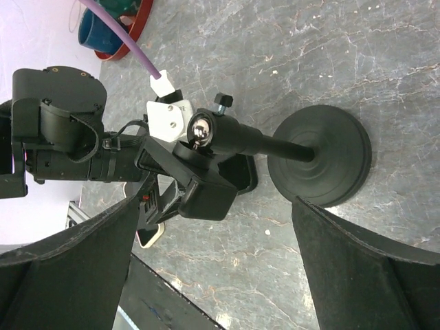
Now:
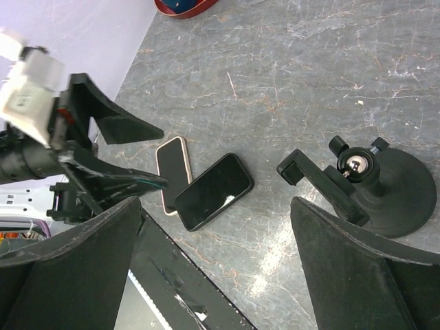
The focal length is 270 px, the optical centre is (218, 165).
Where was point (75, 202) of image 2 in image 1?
hidden
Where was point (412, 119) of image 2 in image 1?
[323, 69]
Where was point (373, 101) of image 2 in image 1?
[285, 66]
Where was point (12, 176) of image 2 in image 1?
moved
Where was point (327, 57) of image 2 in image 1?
[236, 41]
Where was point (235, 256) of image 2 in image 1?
[209, 272]
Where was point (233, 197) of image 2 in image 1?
hidden
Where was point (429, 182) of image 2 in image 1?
[354, 128]
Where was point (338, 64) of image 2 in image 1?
[247, 44]
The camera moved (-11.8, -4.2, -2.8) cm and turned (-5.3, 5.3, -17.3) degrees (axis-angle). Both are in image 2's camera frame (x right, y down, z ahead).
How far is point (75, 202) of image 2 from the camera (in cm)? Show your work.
Match in image 1: hidden, so can't triangulate
Depth ~ 50.6 cm
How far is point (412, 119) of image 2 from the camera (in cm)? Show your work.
Match in image 1: (323, 69)
Lens distortion: small
With the camera's turn undone = (323, 69) rotated by (5.3, -5.3, 17.3) degrees = (325, 77)
Shift in x = 325 - 412 = -87 px
Pixels from centre = 325 - 218 = 107 px
Depth = (focal length * move right - pixels from centre * move ahead) / shift = (270 * (-11.8) - 107 * (-2.8)) / (-87) = (-3186 - (-299.6)) / (-87) = -2886.4 / (-87) = 33.2 cm
